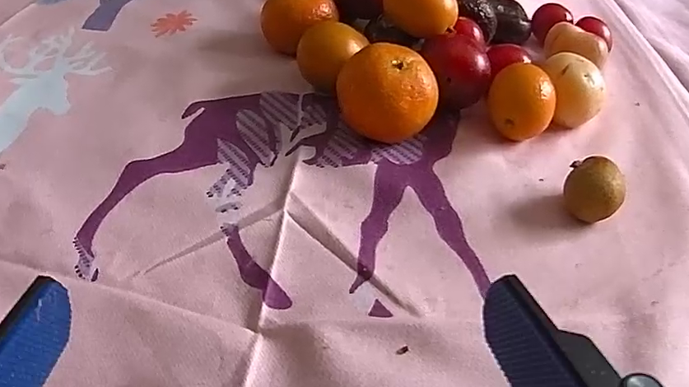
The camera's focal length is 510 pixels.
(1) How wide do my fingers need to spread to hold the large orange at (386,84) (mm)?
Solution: Approximately 45mm
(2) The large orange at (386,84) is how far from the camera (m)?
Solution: Approximately 0.215m
